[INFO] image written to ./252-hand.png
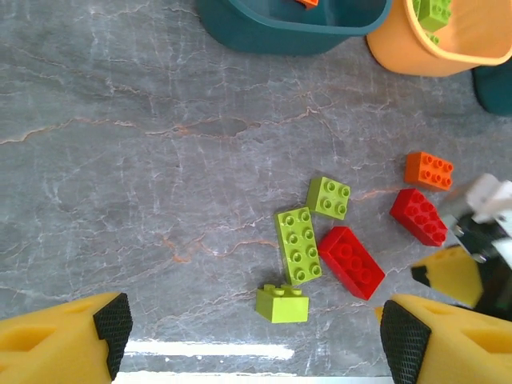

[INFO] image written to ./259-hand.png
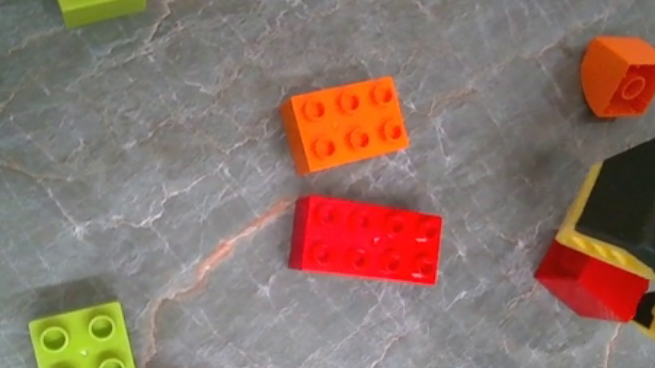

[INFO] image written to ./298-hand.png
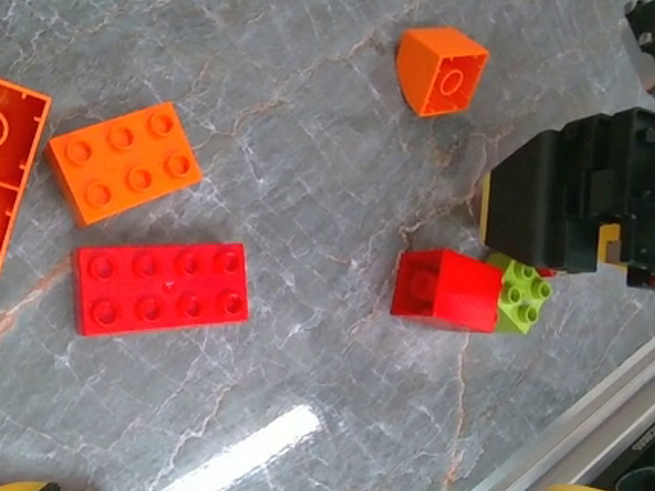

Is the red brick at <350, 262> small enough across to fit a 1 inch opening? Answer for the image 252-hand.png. No.
